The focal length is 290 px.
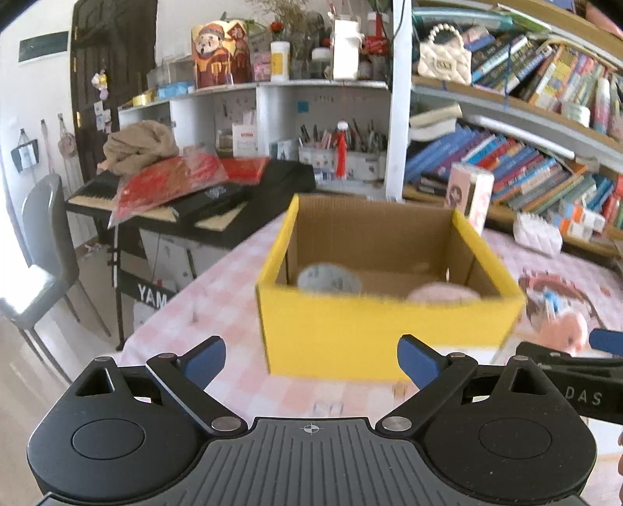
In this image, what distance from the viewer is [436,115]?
575 mm

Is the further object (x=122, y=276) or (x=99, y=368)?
(x=122, y=276)

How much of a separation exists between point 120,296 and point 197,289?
100.7 centimetres

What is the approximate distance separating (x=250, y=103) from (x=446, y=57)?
0.77 metres

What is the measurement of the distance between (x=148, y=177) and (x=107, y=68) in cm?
129.5

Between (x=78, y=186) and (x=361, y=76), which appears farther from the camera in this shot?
(x=78, y=186)

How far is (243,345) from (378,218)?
0.24 metres

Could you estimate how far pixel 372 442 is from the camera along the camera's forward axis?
5.3 cm

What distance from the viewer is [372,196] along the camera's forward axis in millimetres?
751

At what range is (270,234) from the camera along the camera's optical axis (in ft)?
1.77

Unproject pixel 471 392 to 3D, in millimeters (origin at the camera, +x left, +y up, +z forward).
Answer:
(-54, -42, 82)

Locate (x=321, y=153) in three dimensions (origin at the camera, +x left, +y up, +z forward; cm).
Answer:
(-2.5, 35.4, 84.3)

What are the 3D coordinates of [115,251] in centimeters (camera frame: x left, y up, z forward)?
(85.6, 7.4, 105.0)

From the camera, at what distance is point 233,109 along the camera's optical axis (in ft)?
3.33

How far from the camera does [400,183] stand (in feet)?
2.13

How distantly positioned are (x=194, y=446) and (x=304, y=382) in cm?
24.1

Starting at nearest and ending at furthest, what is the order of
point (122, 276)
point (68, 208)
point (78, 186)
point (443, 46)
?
point (443, 46), point (68, 208), point (122, 276), point (78, 186)

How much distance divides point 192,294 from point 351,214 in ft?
0.83

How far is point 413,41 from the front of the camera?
0.48 m

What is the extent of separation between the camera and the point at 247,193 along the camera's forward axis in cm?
62.1

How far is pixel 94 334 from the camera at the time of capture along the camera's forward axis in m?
1.21

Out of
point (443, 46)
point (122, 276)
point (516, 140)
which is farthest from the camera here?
point (122, 276)

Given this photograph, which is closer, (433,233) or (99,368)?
(99,368)
